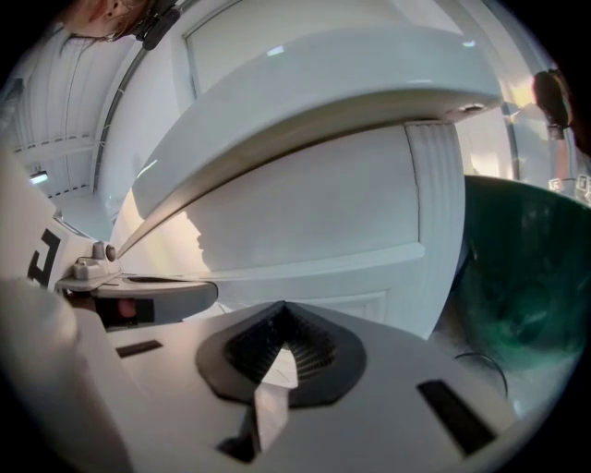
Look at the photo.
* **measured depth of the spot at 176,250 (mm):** 171
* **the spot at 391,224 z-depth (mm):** 92
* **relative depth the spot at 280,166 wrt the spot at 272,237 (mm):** -25
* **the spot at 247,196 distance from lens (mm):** 113
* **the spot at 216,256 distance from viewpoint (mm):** 150
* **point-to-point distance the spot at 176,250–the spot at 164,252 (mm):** 43
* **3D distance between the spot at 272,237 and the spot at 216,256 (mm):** 78
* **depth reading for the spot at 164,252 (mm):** 184
